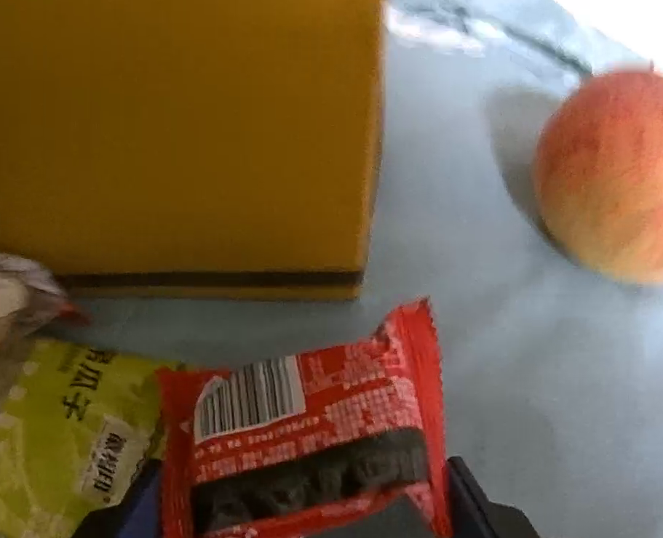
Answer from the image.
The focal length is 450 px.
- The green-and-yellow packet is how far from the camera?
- It's roughly 10.0 centimetres from the lens.
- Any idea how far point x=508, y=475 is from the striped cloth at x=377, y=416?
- I can't find the striped cloth in this picture.
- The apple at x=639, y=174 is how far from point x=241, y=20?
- Looks like 11.2 centimetres.
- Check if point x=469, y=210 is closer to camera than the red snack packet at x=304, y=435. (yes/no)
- No
